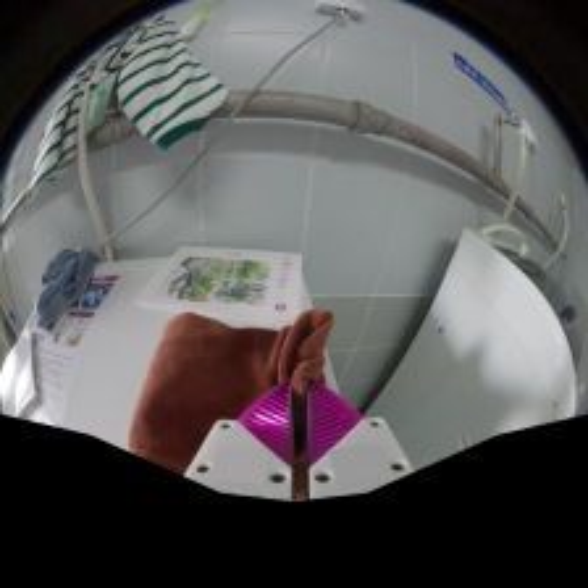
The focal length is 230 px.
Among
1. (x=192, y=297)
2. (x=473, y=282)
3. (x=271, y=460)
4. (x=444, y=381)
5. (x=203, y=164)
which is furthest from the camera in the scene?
(x=444, y=381)

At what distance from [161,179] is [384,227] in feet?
1.494

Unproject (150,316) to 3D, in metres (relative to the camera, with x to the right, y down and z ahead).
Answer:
(-0.191, 0.031, 0.263)

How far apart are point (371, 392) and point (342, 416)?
2.940 feet

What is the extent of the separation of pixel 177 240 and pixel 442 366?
2.094 feet

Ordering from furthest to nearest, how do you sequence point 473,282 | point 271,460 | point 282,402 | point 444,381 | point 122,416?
point 444,381 > point 473,282 > point 122,416 > point 282,402 > point 271,460

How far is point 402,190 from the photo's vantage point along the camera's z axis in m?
0.401

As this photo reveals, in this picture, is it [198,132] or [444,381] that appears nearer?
[198,132]

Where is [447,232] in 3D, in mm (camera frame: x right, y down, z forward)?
(387, -154, 471)

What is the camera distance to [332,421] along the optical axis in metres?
0.099

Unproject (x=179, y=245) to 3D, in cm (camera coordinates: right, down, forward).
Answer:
(-22.8, -9.5, 41.1)

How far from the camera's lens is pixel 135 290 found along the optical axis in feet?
1.001

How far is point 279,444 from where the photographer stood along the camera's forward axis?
0.270 ft

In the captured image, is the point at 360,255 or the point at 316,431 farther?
the point at 360,255

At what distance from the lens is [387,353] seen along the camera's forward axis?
0.712m

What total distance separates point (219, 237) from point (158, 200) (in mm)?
147

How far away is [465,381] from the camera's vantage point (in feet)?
1.135

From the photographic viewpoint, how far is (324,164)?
1.186 feet

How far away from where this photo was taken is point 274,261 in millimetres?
383

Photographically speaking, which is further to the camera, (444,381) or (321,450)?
(444,381)

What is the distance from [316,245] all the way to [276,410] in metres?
0.385

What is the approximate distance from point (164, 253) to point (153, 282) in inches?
5.12

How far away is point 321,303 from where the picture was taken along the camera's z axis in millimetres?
546
